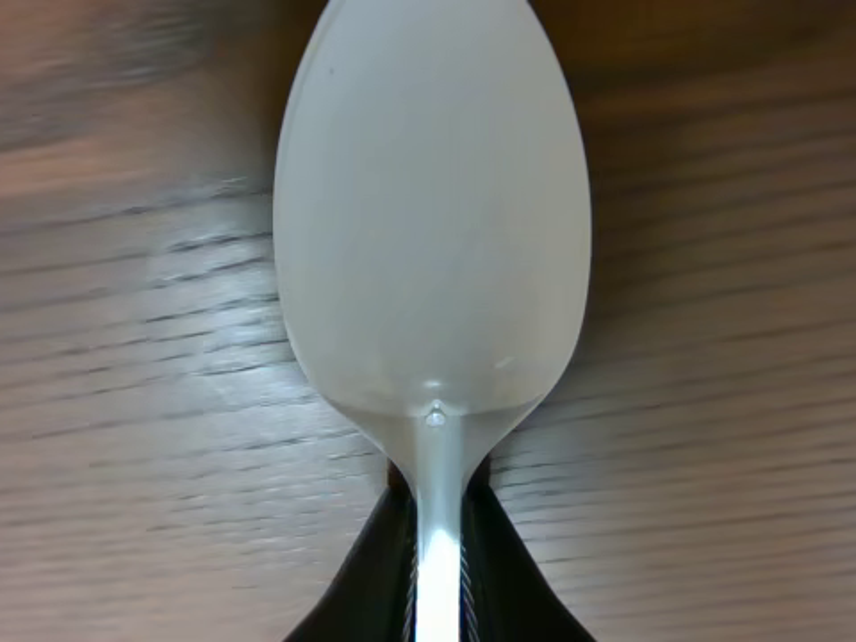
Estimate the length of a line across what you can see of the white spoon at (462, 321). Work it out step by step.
Physical size ~ 3.6 cm
Edges: (286, 321), (580, 321)
Apparent size = 580 - 286 = 294 px
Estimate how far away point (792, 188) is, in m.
0.067
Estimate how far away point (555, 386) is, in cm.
8.3
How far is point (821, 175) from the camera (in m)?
0.066
